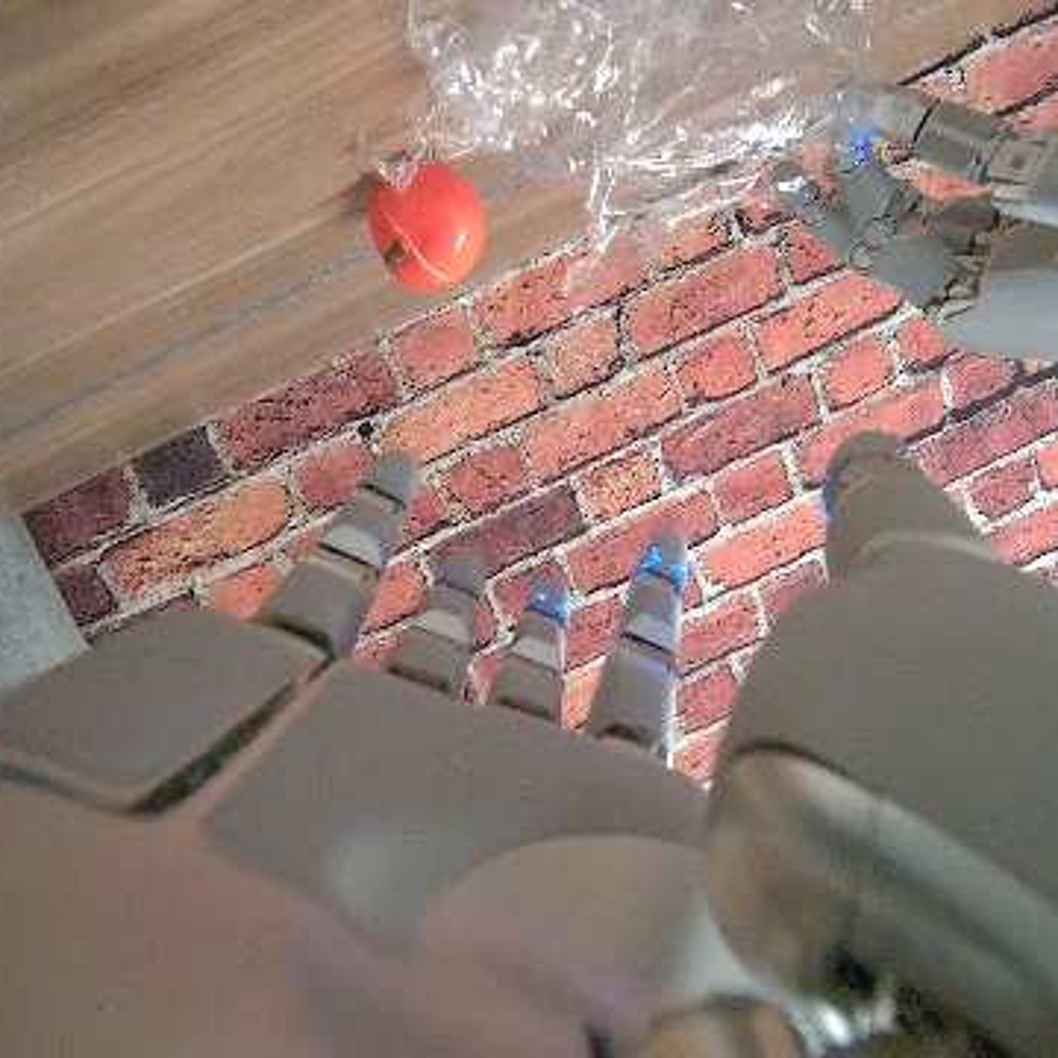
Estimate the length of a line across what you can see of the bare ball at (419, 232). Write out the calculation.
Physical span ≈ 5.7 cm
Endpoints: (377, 254), (480, 202)
Span in the image = √((480 - 377)² + (254 - 202)²) = 115 px
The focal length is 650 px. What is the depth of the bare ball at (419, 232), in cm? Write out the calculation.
Distance = focal length · physical span / span in the image = 650 · 5.7 / 115 = 32.2 cm
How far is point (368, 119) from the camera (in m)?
0.278
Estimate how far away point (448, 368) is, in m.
0.695
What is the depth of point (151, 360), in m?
0.429
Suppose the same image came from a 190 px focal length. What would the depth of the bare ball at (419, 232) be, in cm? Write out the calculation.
Distance = focal length · physical span / span in the image = 190 · 5.7 / 115 = 9.4 cm
